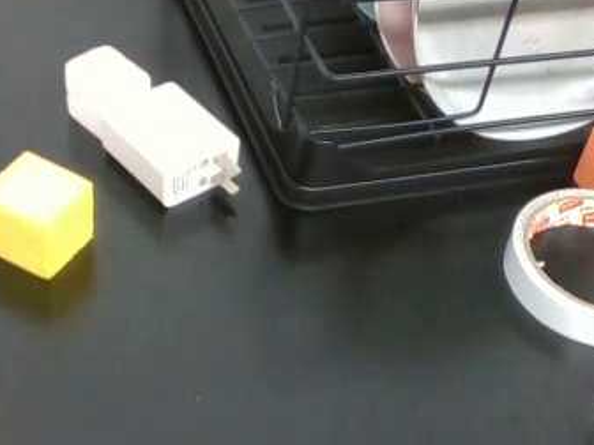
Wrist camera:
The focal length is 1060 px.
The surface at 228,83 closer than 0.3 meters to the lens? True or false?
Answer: false
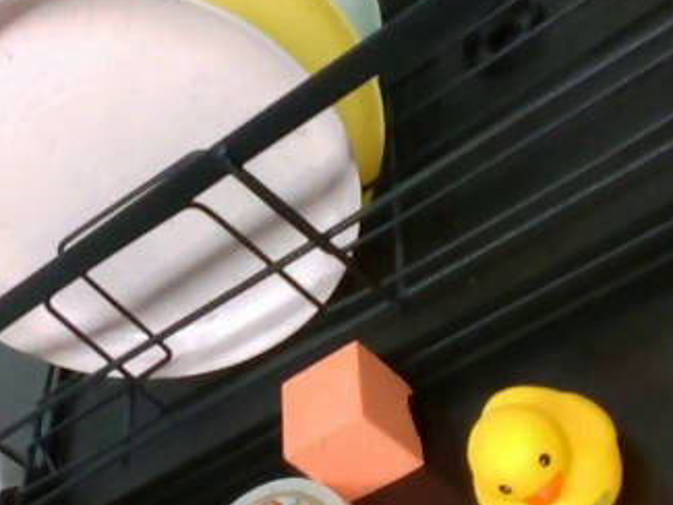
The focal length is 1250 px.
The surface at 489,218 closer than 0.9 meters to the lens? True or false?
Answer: true
